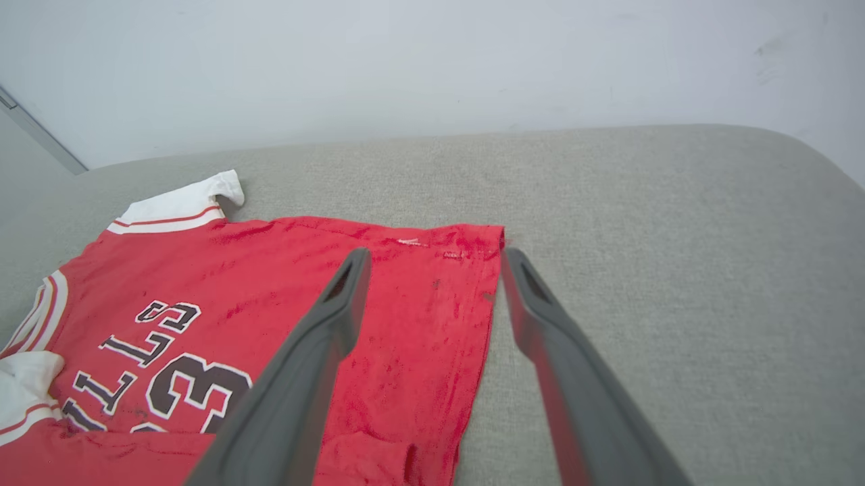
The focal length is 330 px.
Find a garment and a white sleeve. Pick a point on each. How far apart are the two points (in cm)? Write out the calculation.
Garment: pixel (154, 329), depth ≈ 25.8 cm
White sleeve: pixel (184, 208), depth ≈ 34.7 cm
Gap across the image ≈ 11.4 cm
Depth gap = 34.7 − 25.8 = 8.9 cm
Total distance = √(gap across the image² + depth gap²) = √(11.4² + 8.9²) = 14.5 cm
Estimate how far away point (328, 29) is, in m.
0.493
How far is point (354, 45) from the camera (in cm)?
50.4
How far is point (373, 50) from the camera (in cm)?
50.6
